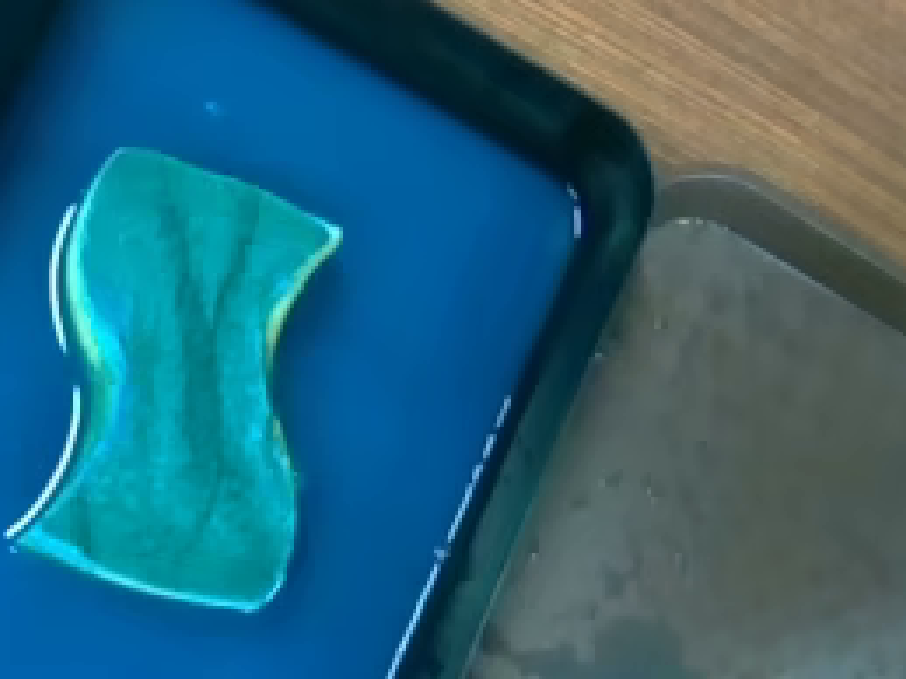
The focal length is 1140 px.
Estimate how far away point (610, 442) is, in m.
0.367
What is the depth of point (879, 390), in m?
0.397
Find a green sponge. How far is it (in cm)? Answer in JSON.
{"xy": [187, 253], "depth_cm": 30.2}
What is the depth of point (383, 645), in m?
0.340
